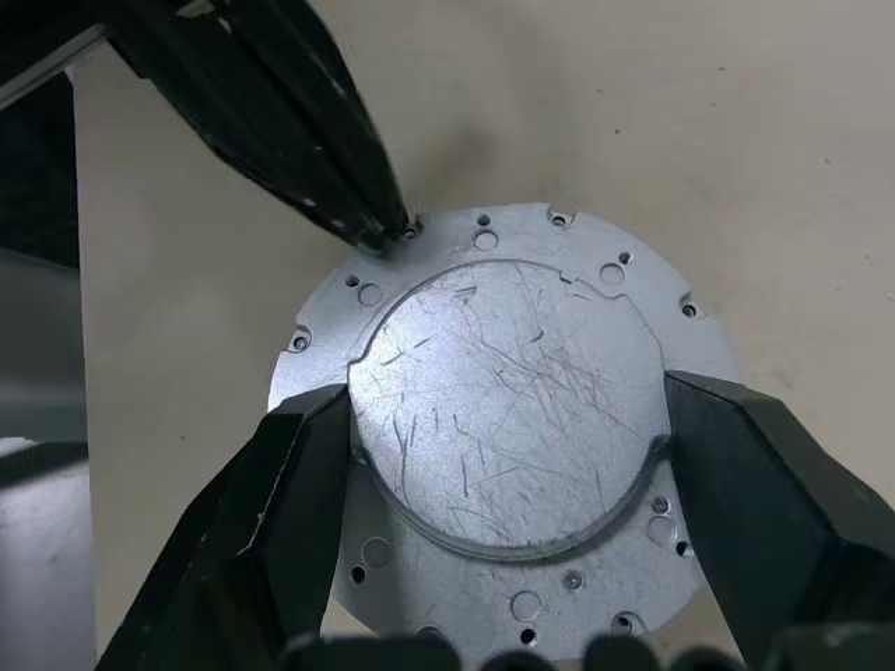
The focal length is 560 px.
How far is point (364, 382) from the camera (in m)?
0.10
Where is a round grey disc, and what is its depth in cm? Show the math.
Location: (501, 350)
Edge pixels: (349, 490), (733, 357)
Apparent size = √((733 - 349)² + (490 - 357)²) = 406 px
Physical size ≈ 7.3 cm
Depth = focal length · physical size / apparent size = 560 · 7.3 / 406 = 10.1 cm
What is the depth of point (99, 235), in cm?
15.9
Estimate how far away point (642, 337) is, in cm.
10.0
